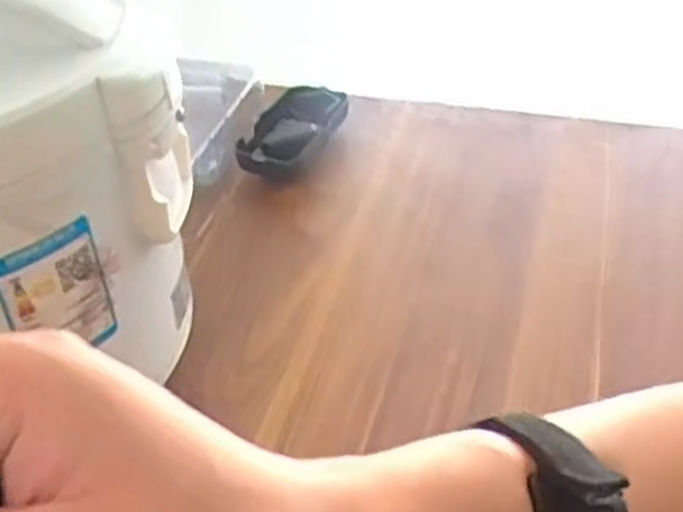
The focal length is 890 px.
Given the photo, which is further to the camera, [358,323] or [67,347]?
[358,323]

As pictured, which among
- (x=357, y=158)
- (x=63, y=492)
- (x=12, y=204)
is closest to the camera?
(x=63, y=492)

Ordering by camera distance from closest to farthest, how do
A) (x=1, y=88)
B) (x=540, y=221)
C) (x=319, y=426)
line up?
(x=1, y=88)
(x=319, y=426)
(x=540, y=221)

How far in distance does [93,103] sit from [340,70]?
549 mm

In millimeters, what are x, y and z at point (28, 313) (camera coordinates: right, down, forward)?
(-129, 24, 363)

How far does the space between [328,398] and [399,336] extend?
6.5 cm

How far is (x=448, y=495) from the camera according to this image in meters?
0.250

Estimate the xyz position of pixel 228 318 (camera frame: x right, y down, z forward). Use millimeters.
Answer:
(-67, 37, 529)

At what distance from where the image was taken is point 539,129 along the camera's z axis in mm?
714

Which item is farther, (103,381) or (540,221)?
(540,221)

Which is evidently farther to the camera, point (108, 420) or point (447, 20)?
point (447, 20)

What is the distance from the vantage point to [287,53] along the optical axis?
93.1 centimetres

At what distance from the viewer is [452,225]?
605 mm

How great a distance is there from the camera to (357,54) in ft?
2.774

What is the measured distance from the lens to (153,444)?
20.0cm

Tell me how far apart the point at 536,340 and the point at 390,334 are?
86mm

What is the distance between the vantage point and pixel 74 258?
0.369 metres

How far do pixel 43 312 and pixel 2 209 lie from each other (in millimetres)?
51

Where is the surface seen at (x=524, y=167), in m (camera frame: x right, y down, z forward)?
(0.135, -0.065, 0.668)

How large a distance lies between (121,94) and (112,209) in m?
0.057

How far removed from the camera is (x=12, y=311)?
359 millimetres

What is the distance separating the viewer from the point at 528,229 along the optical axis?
60.2 centimetres

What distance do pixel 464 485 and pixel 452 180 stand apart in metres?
0.413
